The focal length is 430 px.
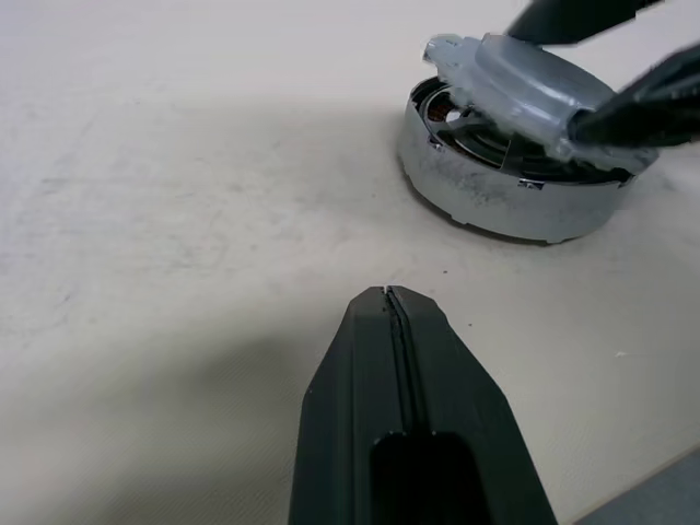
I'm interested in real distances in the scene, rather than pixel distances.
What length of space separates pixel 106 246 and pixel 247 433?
0.07m

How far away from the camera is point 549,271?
133 mm

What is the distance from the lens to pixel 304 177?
0.15 metres

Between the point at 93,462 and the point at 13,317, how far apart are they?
0.04 metres

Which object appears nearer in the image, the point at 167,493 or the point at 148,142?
the point at 167,493

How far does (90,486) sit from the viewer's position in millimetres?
79

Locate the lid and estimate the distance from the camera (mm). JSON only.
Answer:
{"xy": [535, 89], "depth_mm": 119}

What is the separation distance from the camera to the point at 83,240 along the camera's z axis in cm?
12.1

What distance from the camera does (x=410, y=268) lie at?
127mm

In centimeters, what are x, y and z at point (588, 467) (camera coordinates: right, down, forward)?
(5.0, 4.3, 8.9)

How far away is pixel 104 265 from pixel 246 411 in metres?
0.06

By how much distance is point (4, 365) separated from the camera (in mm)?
93

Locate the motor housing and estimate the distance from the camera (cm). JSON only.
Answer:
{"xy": [515, 201], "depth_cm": 12.7}

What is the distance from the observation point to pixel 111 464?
0.08m

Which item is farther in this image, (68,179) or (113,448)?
(68,179)

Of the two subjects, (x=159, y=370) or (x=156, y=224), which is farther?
(x=156, y=224)

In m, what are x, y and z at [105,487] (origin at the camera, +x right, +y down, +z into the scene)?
(-0.046, 0.042, 0.079)

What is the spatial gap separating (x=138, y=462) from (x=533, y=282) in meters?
0.11

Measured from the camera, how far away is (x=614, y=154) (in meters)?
0.12
